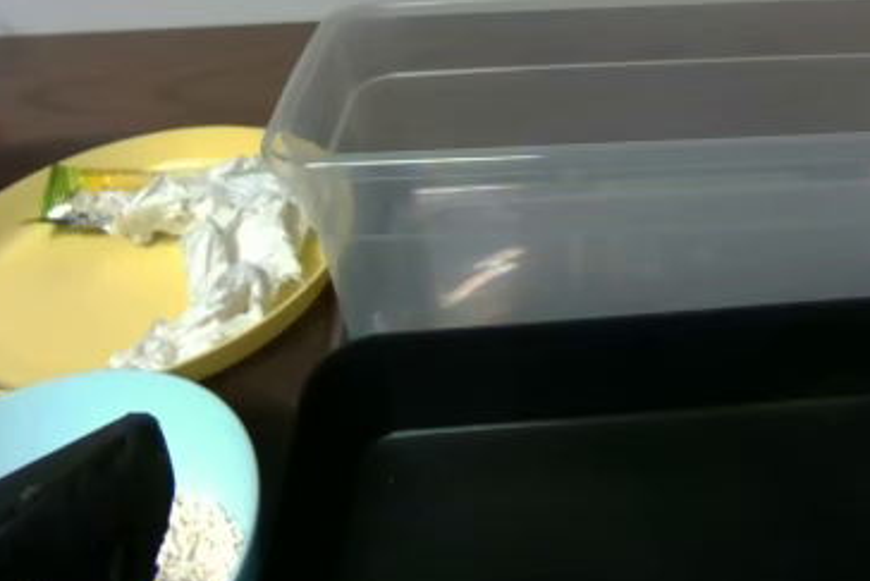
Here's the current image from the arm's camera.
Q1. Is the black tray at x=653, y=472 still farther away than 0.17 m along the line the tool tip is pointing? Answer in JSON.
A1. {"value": false}

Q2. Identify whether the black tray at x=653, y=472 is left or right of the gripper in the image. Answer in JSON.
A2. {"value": "right"}

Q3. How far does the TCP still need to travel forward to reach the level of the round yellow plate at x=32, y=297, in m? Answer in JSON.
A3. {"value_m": 0.219}

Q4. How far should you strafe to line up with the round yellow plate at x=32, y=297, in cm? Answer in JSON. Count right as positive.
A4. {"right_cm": -22.7}

